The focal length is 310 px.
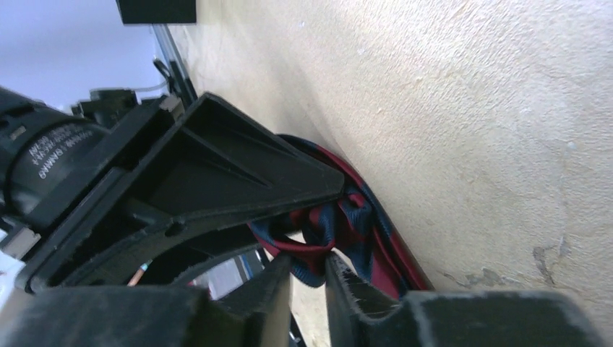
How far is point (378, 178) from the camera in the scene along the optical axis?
0.147m

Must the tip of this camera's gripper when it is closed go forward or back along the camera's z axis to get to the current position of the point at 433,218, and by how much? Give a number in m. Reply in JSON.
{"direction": "back", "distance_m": 0.023}

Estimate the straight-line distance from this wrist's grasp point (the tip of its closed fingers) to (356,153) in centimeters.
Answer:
5.5

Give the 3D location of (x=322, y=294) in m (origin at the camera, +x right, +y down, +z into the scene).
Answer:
(0.008, 0.088, 0.235)

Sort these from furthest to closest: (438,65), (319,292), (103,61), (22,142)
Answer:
(103,61)
(319,292)
(22,142)
(438,65)

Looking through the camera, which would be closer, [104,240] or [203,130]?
[104,240]

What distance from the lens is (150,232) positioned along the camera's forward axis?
0.115 metres

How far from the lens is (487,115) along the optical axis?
9.4cm

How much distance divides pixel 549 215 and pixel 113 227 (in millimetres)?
145

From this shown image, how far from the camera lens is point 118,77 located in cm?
72.8

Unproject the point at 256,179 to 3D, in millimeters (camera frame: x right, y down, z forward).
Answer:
(-25, 1, 143)

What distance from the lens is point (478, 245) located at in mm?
108

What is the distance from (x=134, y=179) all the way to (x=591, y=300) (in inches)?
6.00

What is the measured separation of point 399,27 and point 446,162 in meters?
0.053

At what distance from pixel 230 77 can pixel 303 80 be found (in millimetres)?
146

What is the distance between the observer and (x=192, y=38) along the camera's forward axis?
0.401m

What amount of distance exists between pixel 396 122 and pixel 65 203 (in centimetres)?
13.2

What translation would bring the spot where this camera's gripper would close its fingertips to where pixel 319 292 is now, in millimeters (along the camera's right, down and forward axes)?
(8, 51, 92)

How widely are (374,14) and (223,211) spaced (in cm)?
10.1

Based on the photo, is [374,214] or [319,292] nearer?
[374,214]

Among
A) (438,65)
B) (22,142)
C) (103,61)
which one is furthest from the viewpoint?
(103,61)

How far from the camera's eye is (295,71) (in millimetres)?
191

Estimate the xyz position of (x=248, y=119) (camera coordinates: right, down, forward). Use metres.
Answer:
(-0.030, -0.027, 0.149)

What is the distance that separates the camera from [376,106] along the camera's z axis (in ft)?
0.447

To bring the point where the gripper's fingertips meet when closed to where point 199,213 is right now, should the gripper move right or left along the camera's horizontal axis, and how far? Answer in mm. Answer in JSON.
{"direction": "left", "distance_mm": 43}

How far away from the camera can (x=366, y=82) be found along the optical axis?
0.138 meters

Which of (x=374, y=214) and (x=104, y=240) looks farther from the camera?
(x=374, y=214)
